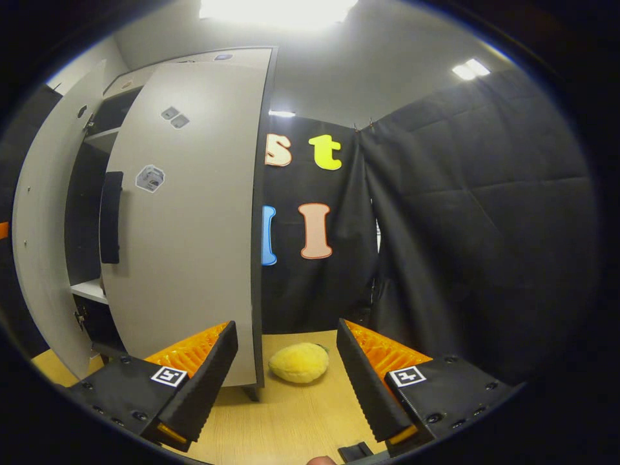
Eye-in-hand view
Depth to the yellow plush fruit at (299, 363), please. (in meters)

Close to 0.453 m.

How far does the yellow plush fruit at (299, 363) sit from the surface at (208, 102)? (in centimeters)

Approximately 70.9 cm.

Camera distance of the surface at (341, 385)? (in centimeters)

Roughly 45.3 cm from the viewpoint.

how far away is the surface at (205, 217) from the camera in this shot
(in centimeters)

Close to 27.3 cm.

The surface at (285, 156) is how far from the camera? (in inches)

Looks like 38.5 in.

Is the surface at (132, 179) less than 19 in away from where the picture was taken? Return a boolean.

true

